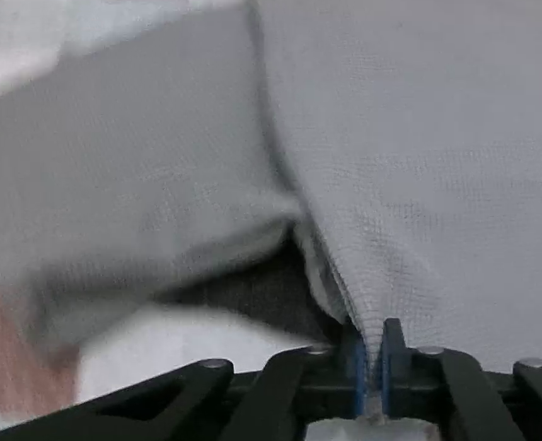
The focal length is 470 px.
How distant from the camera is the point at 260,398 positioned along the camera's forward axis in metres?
0.081

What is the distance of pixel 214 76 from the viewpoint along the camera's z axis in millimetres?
247

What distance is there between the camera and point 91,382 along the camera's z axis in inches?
6.70

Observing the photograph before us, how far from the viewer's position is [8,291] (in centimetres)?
15.7

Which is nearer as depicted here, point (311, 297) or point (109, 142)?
point (311, 297)

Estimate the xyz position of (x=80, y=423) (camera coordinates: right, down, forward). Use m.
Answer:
(-0.034, 0.034, 0.071)

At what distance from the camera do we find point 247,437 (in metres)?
0.069

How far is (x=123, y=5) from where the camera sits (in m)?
0.289

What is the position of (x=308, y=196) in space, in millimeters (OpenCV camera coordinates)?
(15, -10, 193)

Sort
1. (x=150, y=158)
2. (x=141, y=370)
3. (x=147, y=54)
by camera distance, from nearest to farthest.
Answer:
(x=141, y=370) → (x=150, y=158) → (x=147, y=54)

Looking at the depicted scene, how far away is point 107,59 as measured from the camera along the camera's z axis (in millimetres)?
255

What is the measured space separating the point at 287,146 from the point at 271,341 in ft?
0.278

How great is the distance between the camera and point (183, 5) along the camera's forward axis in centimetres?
29.2

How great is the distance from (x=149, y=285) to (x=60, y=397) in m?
0.060

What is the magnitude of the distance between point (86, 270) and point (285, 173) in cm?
9.3

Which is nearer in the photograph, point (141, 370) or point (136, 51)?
point (141, 370)

